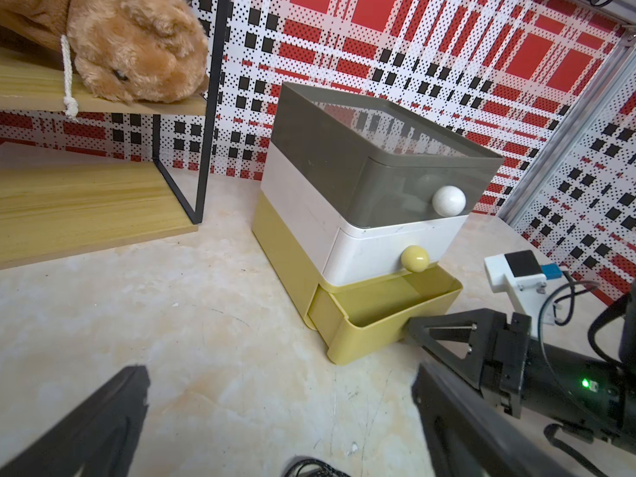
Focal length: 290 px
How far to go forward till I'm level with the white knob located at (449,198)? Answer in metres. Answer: 0.19
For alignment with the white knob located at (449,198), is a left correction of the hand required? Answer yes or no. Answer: No.
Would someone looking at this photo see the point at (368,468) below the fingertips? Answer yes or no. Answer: Yes.
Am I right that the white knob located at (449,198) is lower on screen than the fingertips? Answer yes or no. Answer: No.
